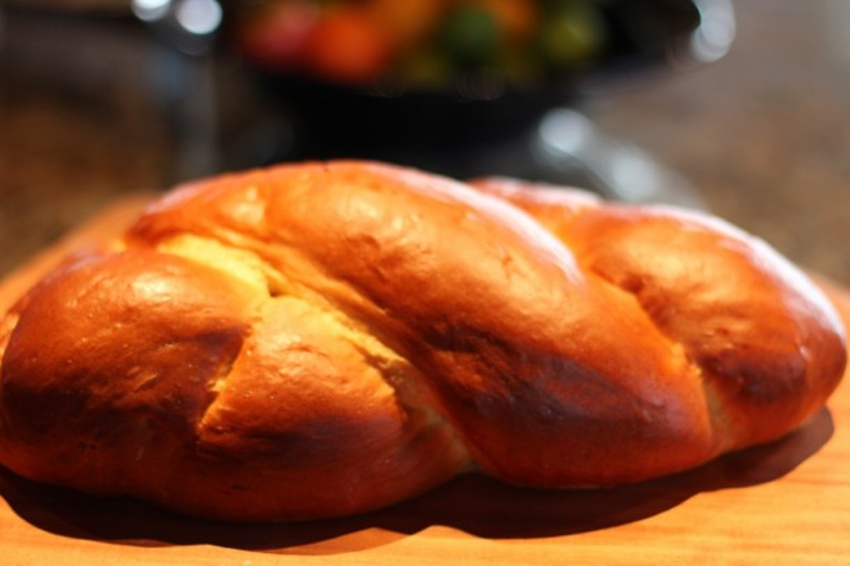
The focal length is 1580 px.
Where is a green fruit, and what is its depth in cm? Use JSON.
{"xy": [470, 35], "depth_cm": 161.8}
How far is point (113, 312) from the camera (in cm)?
109.5
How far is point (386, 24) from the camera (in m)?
1.657
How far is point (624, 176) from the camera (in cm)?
171.7
